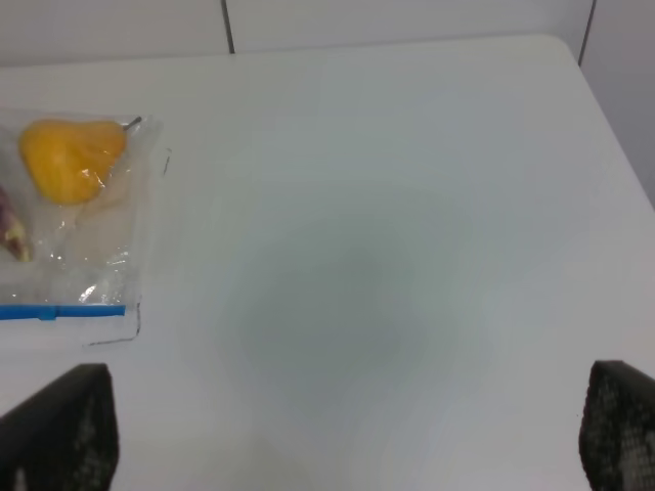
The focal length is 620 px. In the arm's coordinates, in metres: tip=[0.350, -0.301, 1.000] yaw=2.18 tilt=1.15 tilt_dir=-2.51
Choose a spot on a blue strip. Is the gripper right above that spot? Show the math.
Blue strip: pixel (10, 312)
Spot straight below the gripper: below the image
Gap right in the image ≈ -0.222 m
Gap up in the image ≈ 0.206 m
Image right, in the arm's axes = (cos(yaw), sin(yaw)) = (cos(2.18), sin(2.18)) = (-0.572, 0.820)
Image up, in the arm's axes = (-sin(yaw), cos(yaw)) = (-0.820, -0.572)
Move = gap right * image right + gap up * image up = -0.222 * (-0.572, 0.820) + 0.206 * (-0.820, -0.572) = (-0.042, -0.300) m
New position = tip + move = (0.350, -0.301) + (-0.042, -0.300) = (0.308, -0.601) m
Length of the move = sqrt((-0.042)^2 + (-0.300)^2) = 0.303 m
Lined up (within 0.02 m)? 0.303 >= 0.02, so no
